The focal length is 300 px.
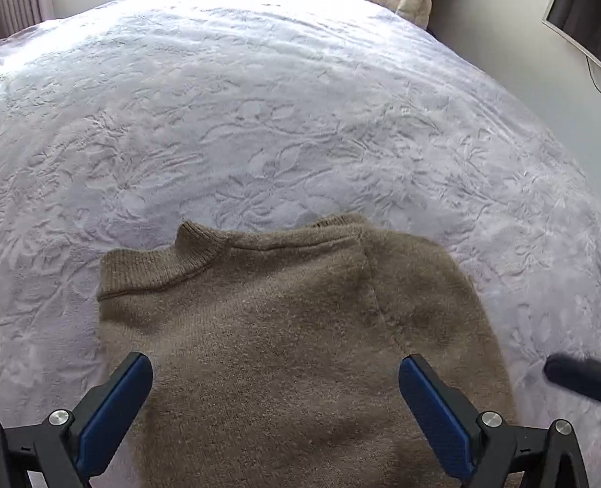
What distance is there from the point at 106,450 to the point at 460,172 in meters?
0.35

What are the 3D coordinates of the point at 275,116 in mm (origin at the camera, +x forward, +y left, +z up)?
(282, 23, 131)

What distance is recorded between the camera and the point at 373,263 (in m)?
0.16

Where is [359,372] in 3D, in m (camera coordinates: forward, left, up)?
(0.126, -0.028, -0.059)

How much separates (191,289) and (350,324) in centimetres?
8.4

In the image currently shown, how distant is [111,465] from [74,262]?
0.14m

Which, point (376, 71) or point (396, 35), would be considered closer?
point (376, 71)

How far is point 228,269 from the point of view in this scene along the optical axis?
156mm

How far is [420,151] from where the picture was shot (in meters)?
0.29

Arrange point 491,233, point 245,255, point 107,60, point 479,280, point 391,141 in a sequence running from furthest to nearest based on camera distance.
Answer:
1. point 107,60
2. point 391,141
3. point 491,233
4. point 479,280
5. point 245,255

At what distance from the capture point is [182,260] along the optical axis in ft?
0.51

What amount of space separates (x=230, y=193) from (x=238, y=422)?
16.6cm

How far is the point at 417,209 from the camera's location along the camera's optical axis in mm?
241

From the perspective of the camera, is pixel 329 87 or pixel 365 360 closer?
pixel 365 360

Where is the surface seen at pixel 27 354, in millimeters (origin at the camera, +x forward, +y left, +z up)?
(124, 183, -71)

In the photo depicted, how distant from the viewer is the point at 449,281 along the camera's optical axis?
15.6 cm

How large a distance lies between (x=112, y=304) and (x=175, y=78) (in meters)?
0.31

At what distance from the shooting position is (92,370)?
0.13 m

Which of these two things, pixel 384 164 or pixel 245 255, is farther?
pixel 384 164

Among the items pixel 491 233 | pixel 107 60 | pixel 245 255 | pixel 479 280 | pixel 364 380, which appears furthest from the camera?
pixel 107 60

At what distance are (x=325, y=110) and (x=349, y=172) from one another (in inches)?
3.65

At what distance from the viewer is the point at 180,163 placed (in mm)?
233

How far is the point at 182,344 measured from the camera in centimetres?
12.1
